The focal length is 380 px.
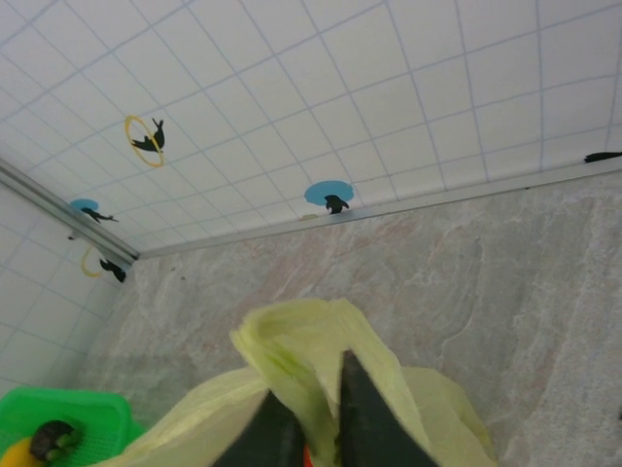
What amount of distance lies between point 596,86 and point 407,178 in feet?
0.836

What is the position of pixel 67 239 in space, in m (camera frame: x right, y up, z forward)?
(-0.545, -0.013, 0.831)

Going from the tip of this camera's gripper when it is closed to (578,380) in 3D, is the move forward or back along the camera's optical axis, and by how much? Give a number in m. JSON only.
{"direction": "forward", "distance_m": 0.264}

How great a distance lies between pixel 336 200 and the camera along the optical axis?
2.178 ft

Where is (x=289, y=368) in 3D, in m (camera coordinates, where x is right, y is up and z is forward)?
(-0.006, -0.029, 0.082)

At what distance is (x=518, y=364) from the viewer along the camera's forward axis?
0.392 m

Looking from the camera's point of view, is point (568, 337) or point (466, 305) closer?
point (568, 337)

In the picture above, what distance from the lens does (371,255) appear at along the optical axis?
1.861 feet

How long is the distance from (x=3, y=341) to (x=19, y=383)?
88mm

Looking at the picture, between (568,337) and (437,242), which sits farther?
(437,242)

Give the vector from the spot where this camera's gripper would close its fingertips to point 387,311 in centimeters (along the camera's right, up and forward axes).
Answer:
(9.3, -6.7, 40.6)

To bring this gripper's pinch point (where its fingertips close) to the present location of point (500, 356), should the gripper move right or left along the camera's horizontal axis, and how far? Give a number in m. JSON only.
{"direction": "right", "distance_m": 0.197}

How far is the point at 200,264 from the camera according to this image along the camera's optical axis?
0.762 metres

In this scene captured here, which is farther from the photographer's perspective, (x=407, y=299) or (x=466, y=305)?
(x=407, y=299)

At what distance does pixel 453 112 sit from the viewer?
48.5cm

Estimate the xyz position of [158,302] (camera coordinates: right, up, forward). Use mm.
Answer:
(-311, -135, 756)

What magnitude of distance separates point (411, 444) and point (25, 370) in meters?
0.908

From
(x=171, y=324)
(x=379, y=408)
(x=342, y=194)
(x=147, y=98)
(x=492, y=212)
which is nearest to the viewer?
(x=379, y=408)

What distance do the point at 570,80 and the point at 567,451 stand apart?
38.4 cm

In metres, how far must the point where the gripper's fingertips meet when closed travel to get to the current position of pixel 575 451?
0.365

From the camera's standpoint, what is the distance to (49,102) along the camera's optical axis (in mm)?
585

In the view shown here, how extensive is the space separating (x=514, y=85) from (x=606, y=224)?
19.1cm

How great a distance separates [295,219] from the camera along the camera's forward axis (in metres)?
0.726

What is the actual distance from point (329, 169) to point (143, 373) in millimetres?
476

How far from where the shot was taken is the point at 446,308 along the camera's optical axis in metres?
0.464

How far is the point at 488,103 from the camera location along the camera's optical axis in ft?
1.531

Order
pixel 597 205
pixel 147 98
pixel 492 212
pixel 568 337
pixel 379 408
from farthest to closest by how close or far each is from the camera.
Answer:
pixel 147 98, pixel 492 212, pixel 597 205, pixel 568 337, pixel 379 408
